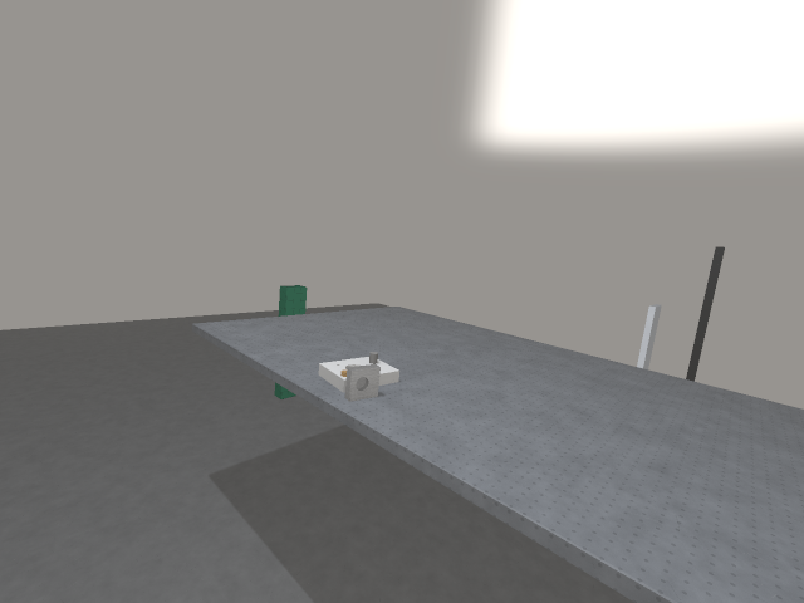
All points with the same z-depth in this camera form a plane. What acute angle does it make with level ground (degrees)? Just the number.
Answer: 81
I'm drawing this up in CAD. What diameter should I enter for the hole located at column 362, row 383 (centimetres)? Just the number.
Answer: 3.3
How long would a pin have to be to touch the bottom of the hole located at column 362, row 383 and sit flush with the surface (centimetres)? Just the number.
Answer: 1.2
